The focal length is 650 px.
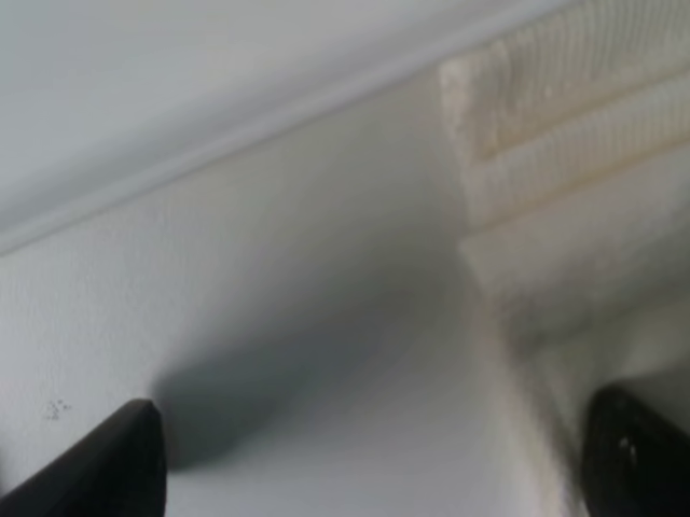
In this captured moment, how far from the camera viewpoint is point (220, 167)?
10.7 centimetres

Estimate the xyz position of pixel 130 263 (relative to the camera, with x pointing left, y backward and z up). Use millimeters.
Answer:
(36, -111, -1)

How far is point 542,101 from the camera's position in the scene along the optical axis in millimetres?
104

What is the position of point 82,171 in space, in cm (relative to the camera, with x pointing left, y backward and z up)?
(4.2, -10.7, 1.4)

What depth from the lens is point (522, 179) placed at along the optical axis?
0.353ft

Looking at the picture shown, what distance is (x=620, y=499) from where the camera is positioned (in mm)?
96

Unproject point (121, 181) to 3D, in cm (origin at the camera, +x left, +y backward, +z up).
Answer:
(3.6, -10.8, 1.2)

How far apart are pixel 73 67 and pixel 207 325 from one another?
47 millimetres

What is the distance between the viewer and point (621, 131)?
105 millimetres

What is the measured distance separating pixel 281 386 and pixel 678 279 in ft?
0.23

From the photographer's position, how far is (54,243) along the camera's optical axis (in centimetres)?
11.0

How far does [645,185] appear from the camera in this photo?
107 mm

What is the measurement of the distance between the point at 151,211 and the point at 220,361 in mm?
29

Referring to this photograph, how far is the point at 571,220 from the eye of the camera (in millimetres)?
109

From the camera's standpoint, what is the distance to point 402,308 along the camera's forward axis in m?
0.11

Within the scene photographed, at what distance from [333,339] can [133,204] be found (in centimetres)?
4.1
